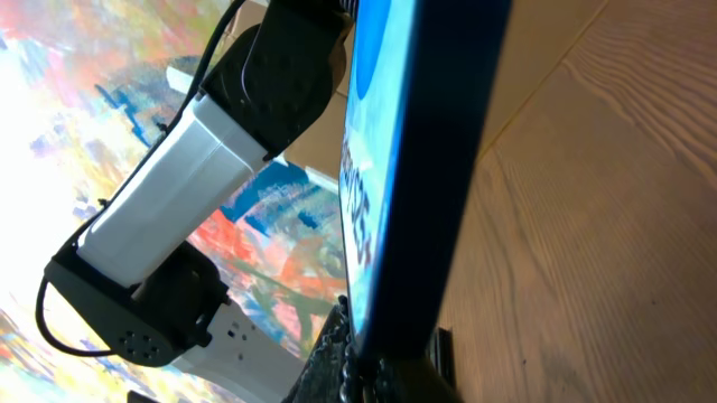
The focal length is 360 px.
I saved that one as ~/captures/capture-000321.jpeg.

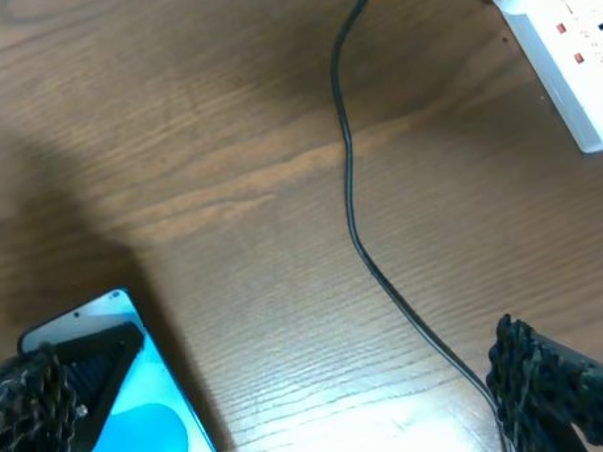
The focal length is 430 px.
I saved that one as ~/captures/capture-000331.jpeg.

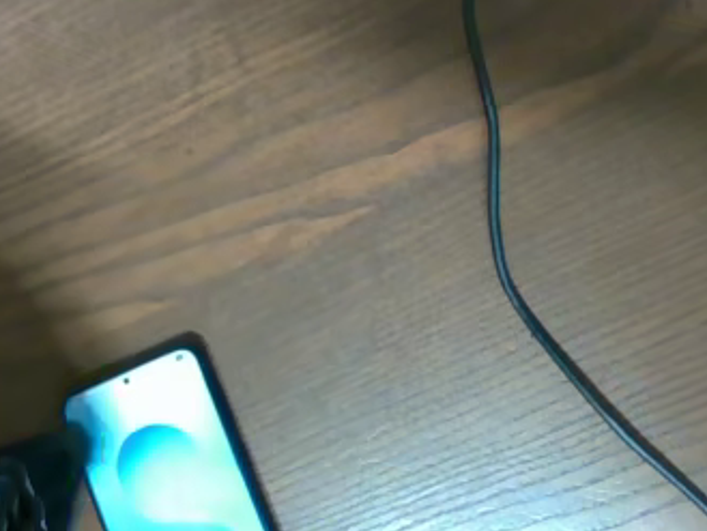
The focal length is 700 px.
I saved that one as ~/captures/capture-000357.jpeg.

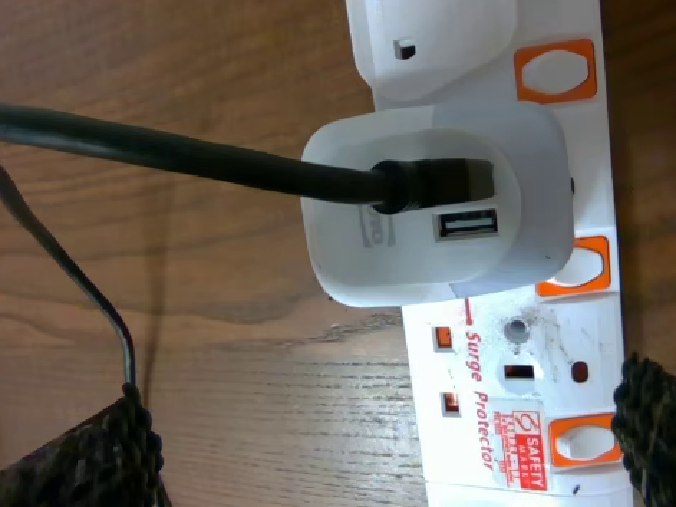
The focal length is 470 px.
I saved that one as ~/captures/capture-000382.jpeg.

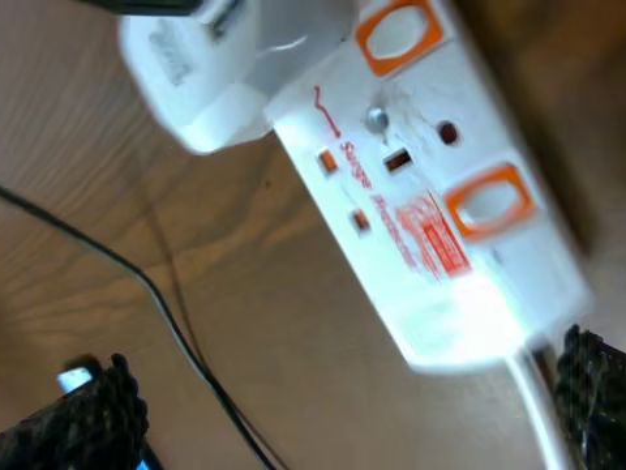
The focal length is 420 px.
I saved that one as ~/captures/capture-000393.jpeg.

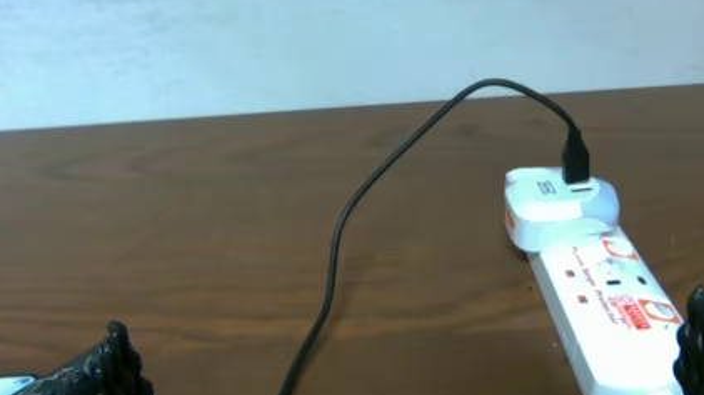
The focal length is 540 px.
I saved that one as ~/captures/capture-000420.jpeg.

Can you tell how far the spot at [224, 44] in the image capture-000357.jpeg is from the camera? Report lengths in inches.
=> I'd say 13.1 in.
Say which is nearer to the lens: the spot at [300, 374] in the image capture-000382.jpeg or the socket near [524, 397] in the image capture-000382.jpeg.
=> The socket near [524, 397] in the image capture-000382.jpeg is closest.
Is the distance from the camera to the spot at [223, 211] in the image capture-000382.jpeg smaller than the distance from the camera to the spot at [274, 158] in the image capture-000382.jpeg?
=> no
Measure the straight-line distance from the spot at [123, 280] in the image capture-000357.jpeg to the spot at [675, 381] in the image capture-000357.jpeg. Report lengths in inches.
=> Straight line: 10.0 in.
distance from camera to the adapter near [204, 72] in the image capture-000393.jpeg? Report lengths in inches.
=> I'd say 4.3 in.
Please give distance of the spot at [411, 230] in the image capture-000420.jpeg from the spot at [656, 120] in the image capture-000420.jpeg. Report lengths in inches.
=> Around 12.1 in, point to point.
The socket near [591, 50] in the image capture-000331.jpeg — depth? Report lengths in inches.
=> The socket near [591, 50] in the image capture-000331.jpeg sits about 11.0 in away.
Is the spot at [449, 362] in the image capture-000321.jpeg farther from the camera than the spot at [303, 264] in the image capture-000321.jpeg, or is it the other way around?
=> My answer is the spot at [303, 264] in the image capture-000321.jpeg.
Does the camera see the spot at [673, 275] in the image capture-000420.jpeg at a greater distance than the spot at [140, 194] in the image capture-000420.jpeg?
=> no
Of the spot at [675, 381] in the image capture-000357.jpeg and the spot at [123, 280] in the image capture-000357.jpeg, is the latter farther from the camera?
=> yes
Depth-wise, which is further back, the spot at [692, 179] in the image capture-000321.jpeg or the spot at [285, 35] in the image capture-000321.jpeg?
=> It would be the spot at [692, 179] in the image capture-000321.jpeg.
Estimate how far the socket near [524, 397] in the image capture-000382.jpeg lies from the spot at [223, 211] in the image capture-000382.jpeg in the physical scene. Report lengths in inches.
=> I get 5.5 in.
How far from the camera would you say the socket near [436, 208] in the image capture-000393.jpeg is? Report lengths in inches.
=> I'd estimate 4.8 in.
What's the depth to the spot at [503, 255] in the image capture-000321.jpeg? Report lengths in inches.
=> Roughly 22.0 in from the viewpoint.
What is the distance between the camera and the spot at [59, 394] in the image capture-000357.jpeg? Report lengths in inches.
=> Looks like 13.3 in.
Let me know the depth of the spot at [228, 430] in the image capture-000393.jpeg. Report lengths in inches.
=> 11.1 in.
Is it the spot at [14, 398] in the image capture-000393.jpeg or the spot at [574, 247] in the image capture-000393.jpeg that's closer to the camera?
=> Pretty sure it's the spot at [574, 247] in the image capture-000393.jpeg.
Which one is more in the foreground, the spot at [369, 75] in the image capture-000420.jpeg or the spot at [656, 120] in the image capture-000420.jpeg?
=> the spot at [656, 120] in the image capture-000420.jpeg
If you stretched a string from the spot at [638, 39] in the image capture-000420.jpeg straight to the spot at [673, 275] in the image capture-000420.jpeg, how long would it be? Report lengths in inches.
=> I'd say 13.5 in.
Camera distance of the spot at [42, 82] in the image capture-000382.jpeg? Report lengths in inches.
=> 9.3 in.
